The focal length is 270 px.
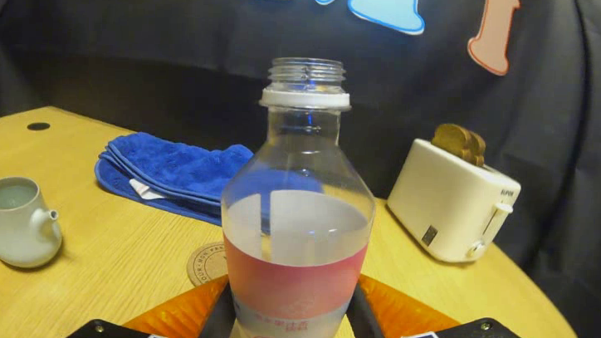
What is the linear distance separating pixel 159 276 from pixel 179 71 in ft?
1.302

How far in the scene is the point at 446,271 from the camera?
303 millimetres

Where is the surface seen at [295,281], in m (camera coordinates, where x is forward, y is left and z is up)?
(0.080, 0.001, -0.042)

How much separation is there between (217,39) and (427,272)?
52.2 cm

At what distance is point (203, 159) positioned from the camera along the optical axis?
358mm

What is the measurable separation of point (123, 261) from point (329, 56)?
0.436 metres

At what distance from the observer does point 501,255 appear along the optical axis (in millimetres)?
380

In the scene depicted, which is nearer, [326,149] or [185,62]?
[326,149]

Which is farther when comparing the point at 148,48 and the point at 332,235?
the point at 148,48

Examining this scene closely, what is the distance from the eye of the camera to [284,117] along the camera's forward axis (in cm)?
8.3

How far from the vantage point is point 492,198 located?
0.276 m

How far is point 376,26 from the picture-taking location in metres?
0.390

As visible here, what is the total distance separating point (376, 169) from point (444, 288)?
28.8cm

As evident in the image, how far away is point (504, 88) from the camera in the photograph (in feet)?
1.417

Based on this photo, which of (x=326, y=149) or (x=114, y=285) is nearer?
(x=326, y=149)

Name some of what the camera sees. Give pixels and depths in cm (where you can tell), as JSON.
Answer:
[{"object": "white toaster", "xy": [454, 203], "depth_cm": 30.7}, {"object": "white teapot", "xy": [18, 224]}, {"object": "round cork coaster", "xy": [208, 264], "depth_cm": 21.1}, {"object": "water bottle", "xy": [296, 232]}]

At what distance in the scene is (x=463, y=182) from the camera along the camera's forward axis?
11.78 inches

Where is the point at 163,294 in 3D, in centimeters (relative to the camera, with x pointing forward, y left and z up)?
(16.7, 10.5, -11.2)
